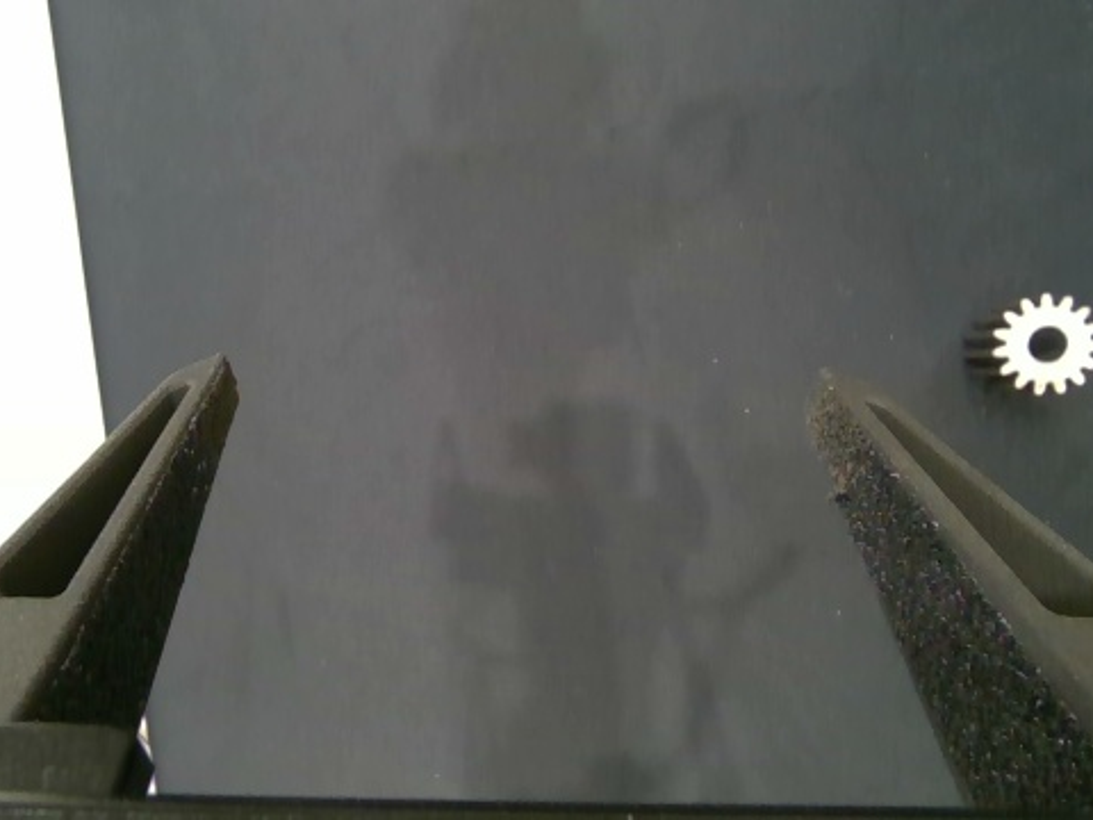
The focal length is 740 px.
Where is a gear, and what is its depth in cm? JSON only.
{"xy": [1048, 340], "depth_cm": 31.9}
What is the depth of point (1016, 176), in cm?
33.5
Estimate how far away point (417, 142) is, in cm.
37.6
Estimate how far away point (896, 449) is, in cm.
10.3
